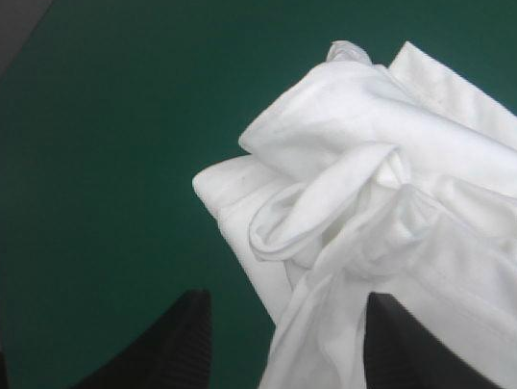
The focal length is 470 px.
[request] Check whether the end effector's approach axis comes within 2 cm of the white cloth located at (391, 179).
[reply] No.
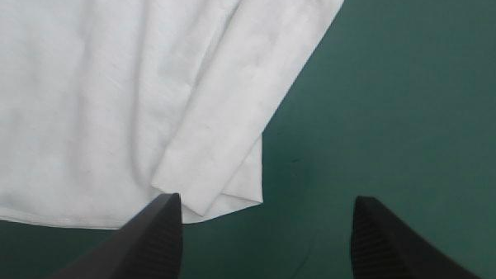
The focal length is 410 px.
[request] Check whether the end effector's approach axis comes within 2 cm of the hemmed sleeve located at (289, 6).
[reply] No.
